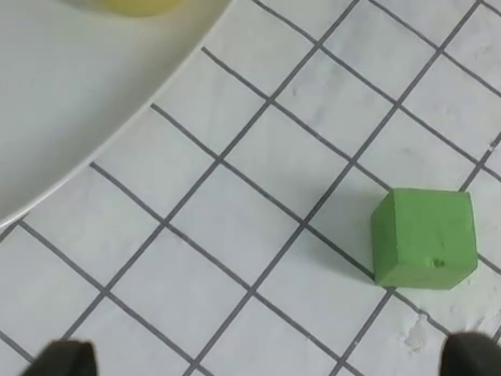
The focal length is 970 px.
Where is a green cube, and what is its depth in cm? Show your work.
Pixel: (425, 218)
Endpoints: (372, 239), (475, 239)
Apparent size = 475 - 372 = 103 px
True size ≈ 4.3 cm
Distance = focal length × true size / apparent size = 970 × 4.3 / 103 = 40.5 cm
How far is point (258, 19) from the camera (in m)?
0.475
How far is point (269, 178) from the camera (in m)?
0.440
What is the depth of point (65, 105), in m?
0.435
